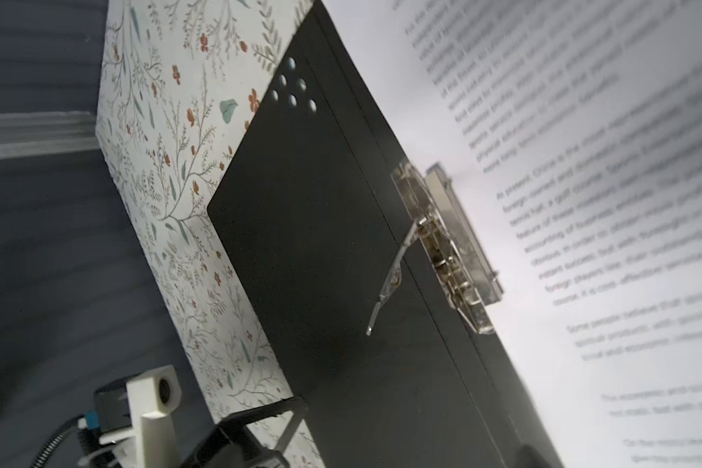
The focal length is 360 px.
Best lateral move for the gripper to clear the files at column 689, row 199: left.
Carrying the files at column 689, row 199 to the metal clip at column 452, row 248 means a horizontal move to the left in the frame.
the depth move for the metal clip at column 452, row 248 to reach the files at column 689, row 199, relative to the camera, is closer
